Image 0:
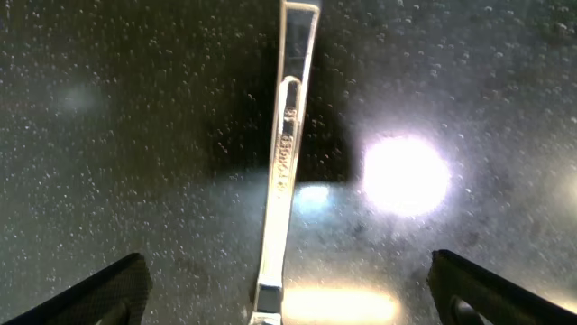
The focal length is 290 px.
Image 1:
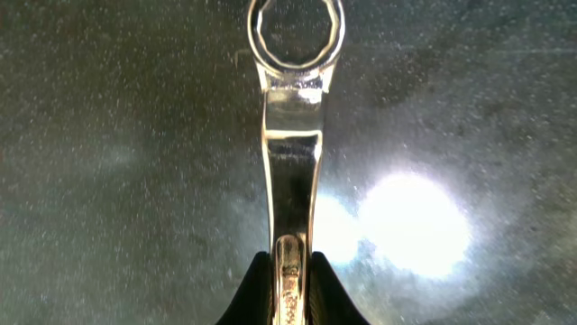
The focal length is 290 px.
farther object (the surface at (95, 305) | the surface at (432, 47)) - The surface at (95, 305)
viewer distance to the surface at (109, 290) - 27 centimeters
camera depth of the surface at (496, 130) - 22 centimeters
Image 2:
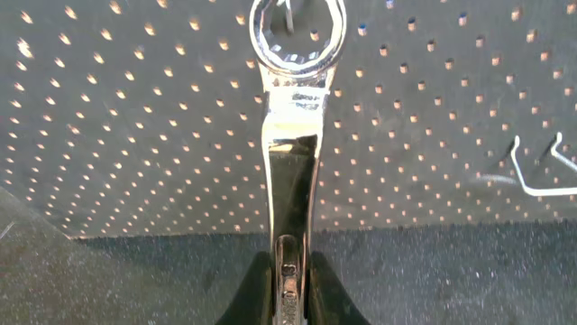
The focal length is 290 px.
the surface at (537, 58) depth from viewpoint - 17 centimeters
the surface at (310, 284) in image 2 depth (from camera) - 8 centimeters
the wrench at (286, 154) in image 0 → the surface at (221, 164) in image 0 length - 3 centimeters
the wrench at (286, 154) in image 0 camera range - 13 centimeters
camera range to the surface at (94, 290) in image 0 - 7 centimeters
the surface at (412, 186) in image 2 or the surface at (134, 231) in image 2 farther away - The surface at (134, 231) in image 2
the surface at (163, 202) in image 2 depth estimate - 28 centimeters
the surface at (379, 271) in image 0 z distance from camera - 15 centimeters
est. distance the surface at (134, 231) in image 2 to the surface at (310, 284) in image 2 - 31 centimeters
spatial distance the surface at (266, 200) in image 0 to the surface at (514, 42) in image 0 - 12 centimeters
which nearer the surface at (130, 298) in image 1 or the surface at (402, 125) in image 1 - The surface at (402, 125) in image 1
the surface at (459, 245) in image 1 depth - 24 centimeters
